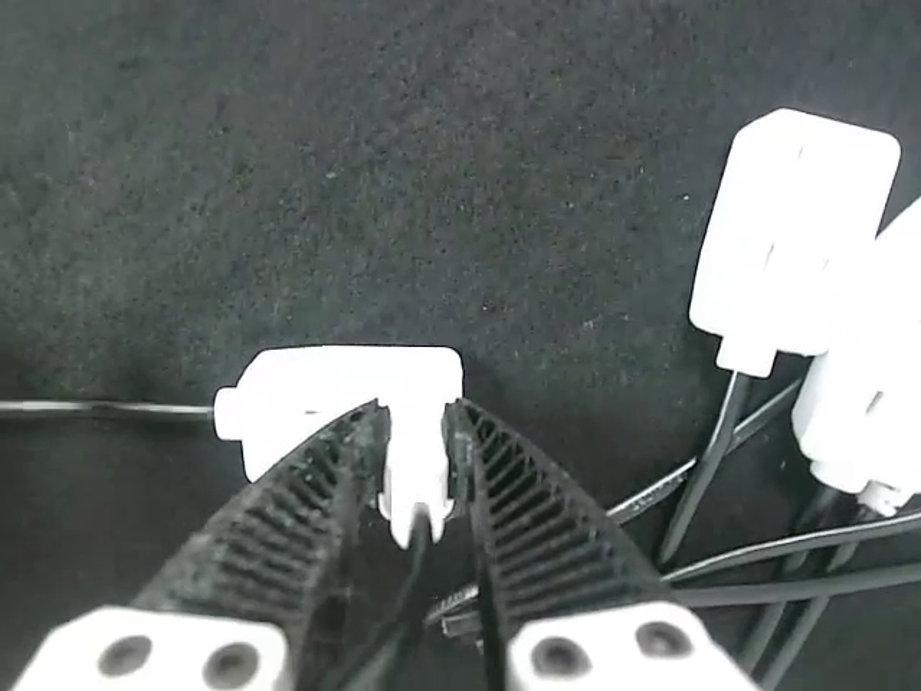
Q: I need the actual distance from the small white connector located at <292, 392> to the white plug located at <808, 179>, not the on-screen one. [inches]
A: Somewhere around 4.6 inches.
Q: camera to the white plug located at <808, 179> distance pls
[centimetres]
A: 13.5 centimetres from the camera.
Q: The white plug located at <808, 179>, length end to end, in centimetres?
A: 5.6 centimetres end to end.
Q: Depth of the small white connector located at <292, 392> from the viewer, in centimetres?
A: 14.0 centimetres from the camera.
